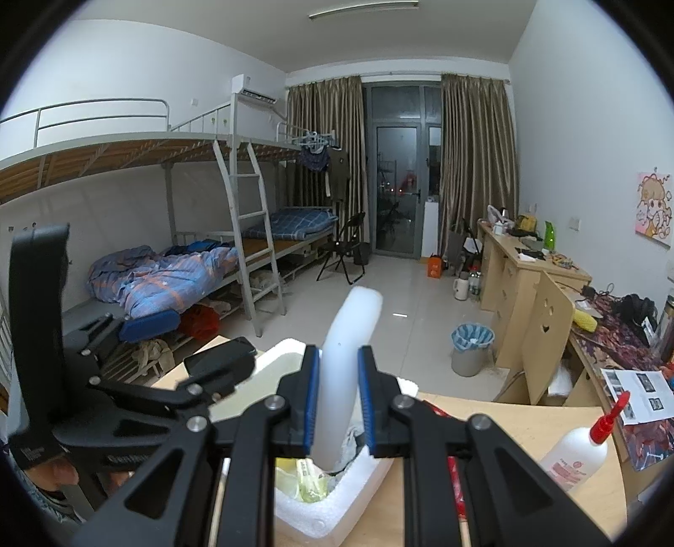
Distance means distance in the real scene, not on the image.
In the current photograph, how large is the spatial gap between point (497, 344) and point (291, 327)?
1554mm

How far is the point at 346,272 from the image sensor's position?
9.556 feet

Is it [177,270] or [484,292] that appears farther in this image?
[484,292]

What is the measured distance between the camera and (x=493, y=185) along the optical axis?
2.73m

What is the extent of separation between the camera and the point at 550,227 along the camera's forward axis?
158.0 cm

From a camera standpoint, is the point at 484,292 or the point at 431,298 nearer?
the point at 484,292

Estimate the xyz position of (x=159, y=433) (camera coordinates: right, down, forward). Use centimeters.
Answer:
(-7.6, 6.2, 7.7)

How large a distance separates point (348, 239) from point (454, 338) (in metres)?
2.15

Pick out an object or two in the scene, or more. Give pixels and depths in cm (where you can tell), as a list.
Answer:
- red cap (602, 428)
- dark phone (221, 358)
- white curved foam strip (349, 358): 11.5 cm

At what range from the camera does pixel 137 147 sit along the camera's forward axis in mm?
1104

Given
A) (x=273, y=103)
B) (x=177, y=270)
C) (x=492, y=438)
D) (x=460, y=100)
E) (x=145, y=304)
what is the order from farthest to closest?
1. (x=273, y=103)
2. (x=460, y=100)
3. (x=177, y=270)
4. (x=145, y=304)
5. (x=492, y=438)

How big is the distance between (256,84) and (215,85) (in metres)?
0.78

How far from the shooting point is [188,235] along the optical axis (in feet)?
7.20

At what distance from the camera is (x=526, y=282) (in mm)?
1191

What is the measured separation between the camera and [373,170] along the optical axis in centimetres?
341.2

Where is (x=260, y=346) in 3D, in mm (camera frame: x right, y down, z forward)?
(-553, 430, 1775)

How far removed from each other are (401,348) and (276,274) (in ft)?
3.77

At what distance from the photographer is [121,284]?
3.658ft
